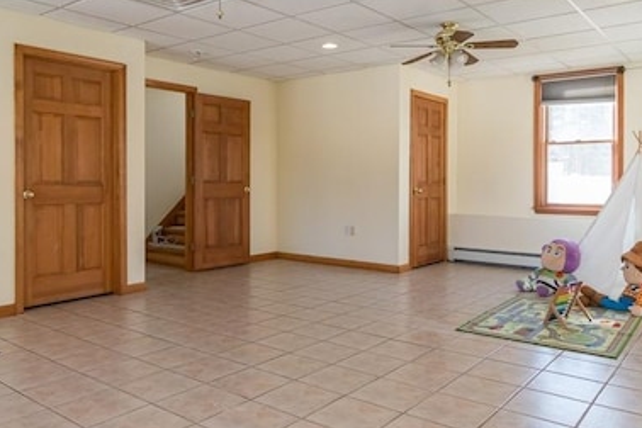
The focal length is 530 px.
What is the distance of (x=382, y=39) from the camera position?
552 cm

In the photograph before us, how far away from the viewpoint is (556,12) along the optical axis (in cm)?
458

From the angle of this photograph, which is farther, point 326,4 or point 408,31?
point 408,31

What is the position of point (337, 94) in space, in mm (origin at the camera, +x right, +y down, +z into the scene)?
(226, -1682, 7341)

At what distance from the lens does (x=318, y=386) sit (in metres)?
3.19

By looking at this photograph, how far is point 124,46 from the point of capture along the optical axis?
547 centimetres

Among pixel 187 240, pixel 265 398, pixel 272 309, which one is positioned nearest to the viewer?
pixel 265 398

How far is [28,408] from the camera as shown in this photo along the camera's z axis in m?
2.91

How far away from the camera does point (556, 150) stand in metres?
7.25

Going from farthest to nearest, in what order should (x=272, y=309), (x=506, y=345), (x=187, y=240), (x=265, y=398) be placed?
(x=187, y=240) > (x=272, y=309) > (x=506, y=345) > (x=265, y=398)

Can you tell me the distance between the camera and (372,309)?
502 centimetres

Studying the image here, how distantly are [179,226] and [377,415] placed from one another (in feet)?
20.4

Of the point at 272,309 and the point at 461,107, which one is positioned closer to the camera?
the point at 272,309

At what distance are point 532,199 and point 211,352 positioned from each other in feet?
17.5

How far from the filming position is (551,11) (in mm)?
4534

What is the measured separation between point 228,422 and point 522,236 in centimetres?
545

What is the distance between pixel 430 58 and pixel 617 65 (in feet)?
8.99

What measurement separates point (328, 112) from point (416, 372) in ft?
15.5

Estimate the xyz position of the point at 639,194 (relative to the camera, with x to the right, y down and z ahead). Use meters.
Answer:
(3.15, -0.20, 5.24)

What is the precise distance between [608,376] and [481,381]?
83cm

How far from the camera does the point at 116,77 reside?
18.0 ft

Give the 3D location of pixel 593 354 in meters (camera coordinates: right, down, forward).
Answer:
(1.90, 0.97, 3.77)

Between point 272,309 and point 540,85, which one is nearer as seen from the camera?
point 272,309
